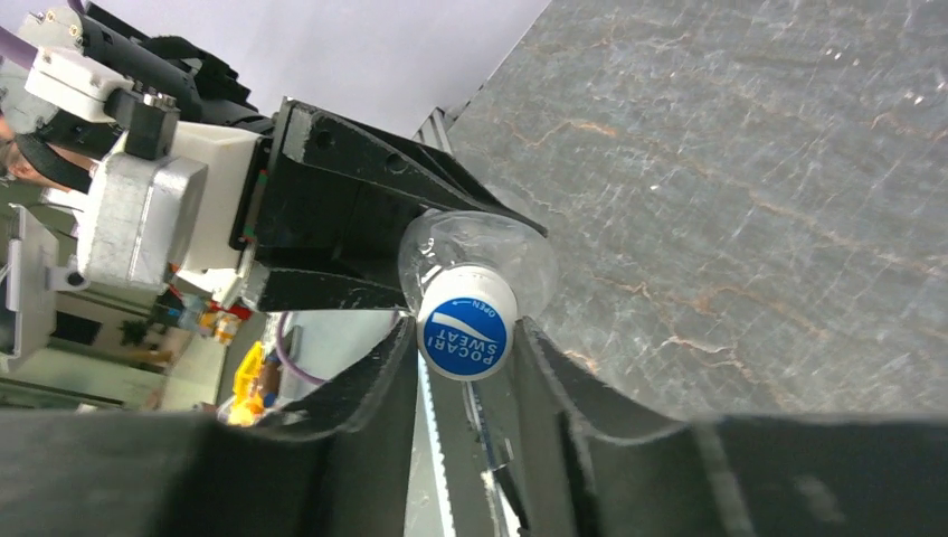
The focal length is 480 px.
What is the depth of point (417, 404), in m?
0.108
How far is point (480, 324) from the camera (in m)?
0.137
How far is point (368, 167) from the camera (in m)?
0.203
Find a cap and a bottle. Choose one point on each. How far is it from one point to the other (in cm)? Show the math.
Cap: pixel (468, 316), depth ≈ 13.6 cm
Bottle: pixel (479, 271), depth ≈ 14.9 cm
Difference in the image plane ≈ 1.3 cm
Depth difference = 14.9 − 13.6 = 1.3 cm
Distance = √(difference in the image plane² + depth difference²) = √(1.3² + 1.3²) = 1.8 cm
